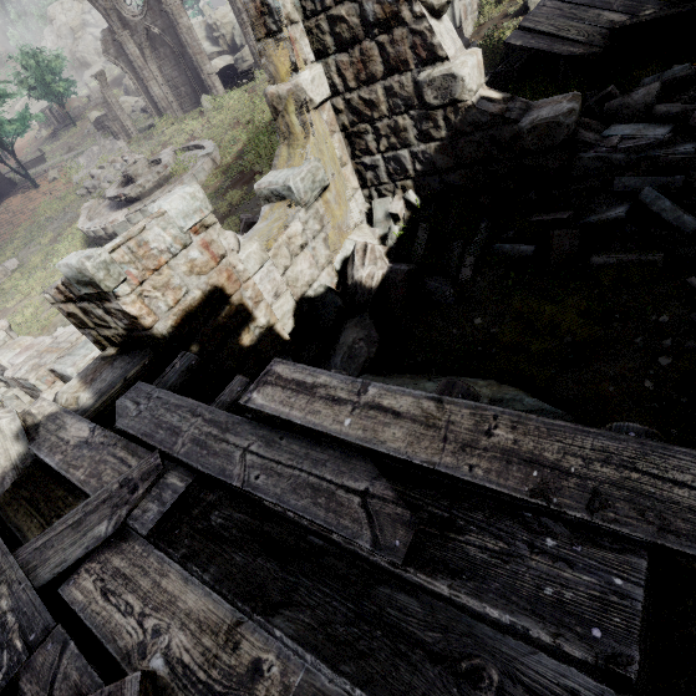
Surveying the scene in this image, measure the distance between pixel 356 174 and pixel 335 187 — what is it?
0.73m

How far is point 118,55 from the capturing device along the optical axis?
24.0 m

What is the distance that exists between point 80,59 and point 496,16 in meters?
95.7

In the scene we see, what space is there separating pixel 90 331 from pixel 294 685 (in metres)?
3.93

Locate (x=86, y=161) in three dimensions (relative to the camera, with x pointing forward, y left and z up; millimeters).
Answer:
(26526, 17278, 12331)

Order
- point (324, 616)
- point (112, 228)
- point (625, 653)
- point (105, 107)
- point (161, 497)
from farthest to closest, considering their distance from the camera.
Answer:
point (105, 107) → point (112, 228) → point (161, 497) → point (324, 616) → point (625, 653)

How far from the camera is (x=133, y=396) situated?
9.92 feet

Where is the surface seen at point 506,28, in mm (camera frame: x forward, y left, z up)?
(10346, -4102, 8297)

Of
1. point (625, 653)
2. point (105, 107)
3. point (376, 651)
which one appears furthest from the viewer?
point (105, 107)

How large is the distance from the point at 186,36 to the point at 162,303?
2617cm

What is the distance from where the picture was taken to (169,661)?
1518 millimetres

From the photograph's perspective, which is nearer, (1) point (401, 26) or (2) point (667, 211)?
(2) point (667, 211)

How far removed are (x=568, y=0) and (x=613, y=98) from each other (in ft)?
9.82

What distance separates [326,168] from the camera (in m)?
6.06

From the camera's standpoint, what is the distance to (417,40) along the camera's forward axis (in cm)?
509

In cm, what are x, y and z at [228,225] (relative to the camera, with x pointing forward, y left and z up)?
(1104, 330, 336)

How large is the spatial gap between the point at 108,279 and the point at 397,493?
112 inches

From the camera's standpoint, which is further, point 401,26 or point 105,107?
point 105,107

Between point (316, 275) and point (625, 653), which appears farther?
point (316, 275)

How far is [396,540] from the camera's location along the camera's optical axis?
154 centimetres

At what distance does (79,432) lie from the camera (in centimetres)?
298

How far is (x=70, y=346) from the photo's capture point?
7.72m

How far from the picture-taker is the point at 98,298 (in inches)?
136
